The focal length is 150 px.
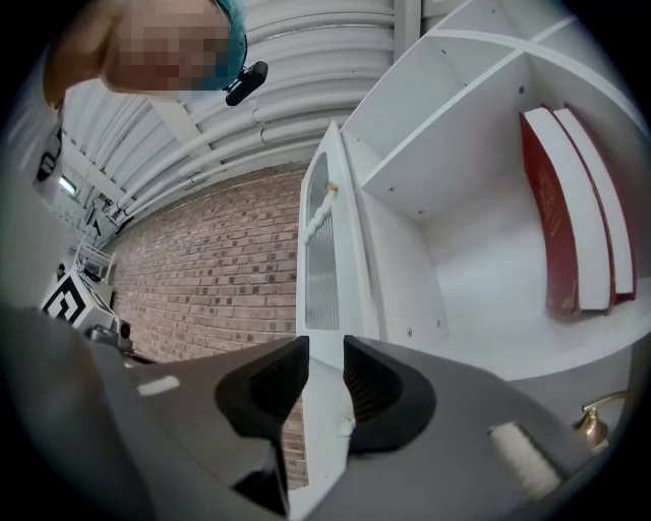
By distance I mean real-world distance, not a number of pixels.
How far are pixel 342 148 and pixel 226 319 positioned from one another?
2.949 ft

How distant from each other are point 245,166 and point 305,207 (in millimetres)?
1079

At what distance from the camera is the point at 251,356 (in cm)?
6.9

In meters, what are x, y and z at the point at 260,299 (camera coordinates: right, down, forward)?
(-0.323, 0.207, 0.717)

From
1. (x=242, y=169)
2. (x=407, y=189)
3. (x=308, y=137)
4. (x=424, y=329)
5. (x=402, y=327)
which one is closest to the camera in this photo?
(x=402, y=327)

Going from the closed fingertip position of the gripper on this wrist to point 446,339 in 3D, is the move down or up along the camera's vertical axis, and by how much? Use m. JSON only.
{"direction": "down", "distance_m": 0.131}

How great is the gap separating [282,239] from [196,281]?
63.7 cm

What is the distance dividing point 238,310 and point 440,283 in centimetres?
85.2

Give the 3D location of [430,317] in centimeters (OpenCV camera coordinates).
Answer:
(20.6, 11.8, 25.6)

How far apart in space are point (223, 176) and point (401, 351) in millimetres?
1737

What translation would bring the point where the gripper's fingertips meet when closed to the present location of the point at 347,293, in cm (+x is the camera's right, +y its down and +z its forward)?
(3.8, -0.1, 11.3)

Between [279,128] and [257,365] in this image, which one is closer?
[257,365]

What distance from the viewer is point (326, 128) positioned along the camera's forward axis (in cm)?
88.5

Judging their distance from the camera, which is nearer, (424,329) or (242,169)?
(424,329)

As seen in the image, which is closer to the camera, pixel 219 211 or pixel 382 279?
pixel 382 279

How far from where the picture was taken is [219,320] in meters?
0.696

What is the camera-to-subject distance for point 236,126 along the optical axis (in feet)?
2.572

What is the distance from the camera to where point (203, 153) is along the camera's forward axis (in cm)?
109.9

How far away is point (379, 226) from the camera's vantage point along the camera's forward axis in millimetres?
266

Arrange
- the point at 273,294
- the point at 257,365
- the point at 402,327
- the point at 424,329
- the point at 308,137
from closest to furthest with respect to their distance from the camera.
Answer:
the point at 257,365
the point at 402,327
the point at 424,329
the point at 273,294
the point at 308,137

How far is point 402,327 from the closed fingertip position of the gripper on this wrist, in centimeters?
16.2

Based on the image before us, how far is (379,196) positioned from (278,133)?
1050 millimetres

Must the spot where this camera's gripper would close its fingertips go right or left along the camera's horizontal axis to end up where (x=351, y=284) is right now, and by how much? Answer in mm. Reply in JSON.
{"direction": "right", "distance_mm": 43}

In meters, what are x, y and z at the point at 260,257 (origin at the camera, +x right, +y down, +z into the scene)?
(-0.359, -0.001, 0.812)

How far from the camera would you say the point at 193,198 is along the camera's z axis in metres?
1.206

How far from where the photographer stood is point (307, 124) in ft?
2.798

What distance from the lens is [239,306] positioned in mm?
714
